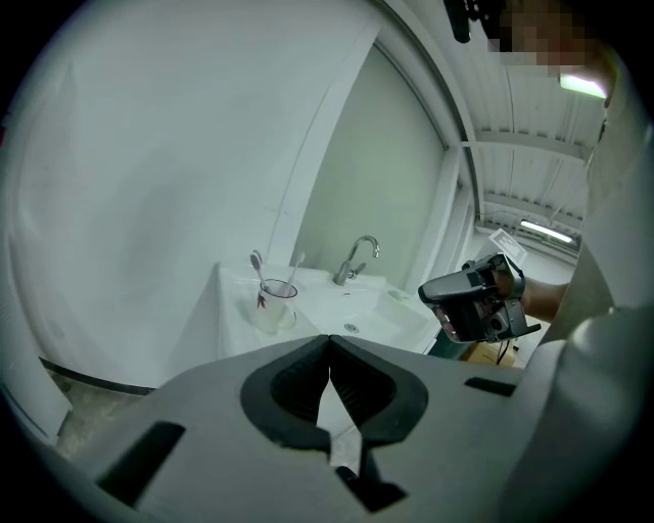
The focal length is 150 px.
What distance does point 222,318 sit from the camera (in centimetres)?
26.9

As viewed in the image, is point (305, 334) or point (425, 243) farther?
point (425, 243)

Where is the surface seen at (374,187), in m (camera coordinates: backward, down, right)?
(-0.923, -0.480, 0.307)

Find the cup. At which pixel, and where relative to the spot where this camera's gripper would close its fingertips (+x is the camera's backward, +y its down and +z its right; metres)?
(274,305), offset (-0.161, 0.030, -0.106)

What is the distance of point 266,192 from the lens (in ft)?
1.519

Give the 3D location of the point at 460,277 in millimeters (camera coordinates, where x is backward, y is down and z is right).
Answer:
(-160, 21, 169)

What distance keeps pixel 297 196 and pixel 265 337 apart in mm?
461

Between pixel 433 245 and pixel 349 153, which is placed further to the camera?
pixel 433 245

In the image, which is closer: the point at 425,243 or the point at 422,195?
the point at 422,195

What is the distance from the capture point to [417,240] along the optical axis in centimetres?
150.2

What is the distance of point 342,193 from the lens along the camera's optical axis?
808 mm

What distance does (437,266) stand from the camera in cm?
221.6

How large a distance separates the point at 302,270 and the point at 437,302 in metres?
0.534

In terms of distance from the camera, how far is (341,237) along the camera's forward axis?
0.899 metres

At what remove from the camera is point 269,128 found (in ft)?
1.279

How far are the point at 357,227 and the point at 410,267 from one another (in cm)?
101.4

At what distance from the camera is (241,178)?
40.5 cm

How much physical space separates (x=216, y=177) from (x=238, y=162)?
80mm
